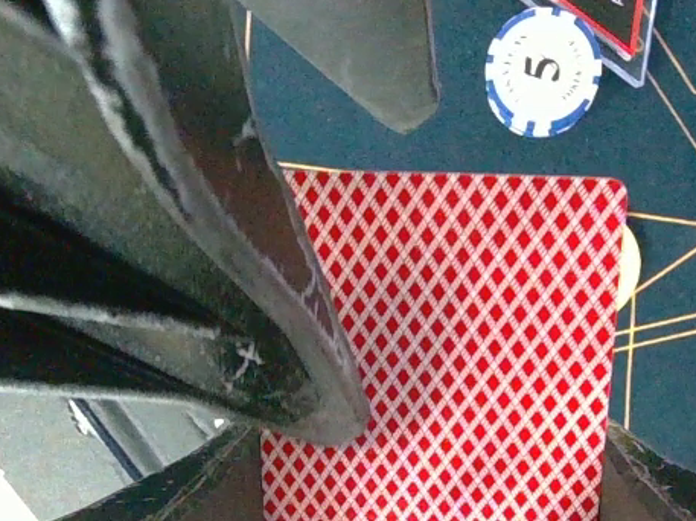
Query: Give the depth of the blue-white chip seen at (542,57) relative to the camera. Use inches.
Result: 8.9 in
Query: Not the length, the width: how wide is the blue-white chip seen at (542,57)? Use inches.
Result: 1.6 in
